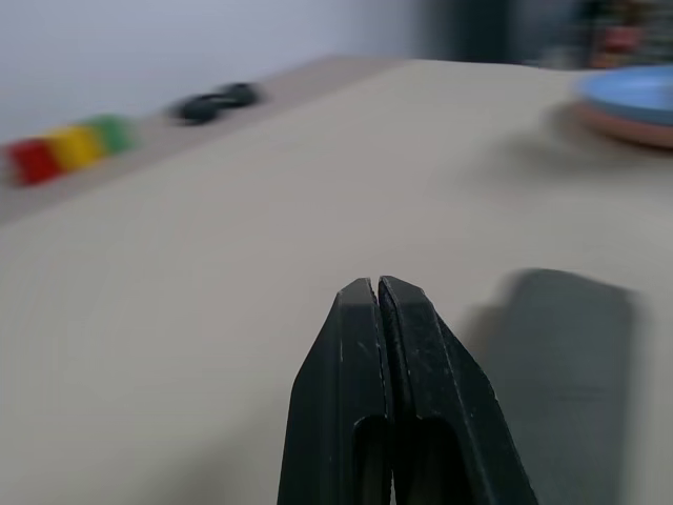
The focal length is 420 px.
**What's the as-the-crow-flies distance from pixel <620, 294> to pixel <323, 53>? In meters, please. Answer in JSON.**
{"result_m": 0.774}

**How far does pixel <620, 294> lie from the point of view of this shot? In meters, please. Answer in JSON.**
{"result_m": 0.175}

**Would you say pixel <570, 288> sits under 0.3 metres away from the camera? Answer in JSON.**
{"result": true}

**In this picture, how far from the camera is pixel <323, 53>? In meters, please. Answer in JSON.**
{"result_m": 0.812}

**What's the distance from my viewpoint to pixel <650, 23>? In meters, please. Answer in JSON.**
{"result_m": 0.916}

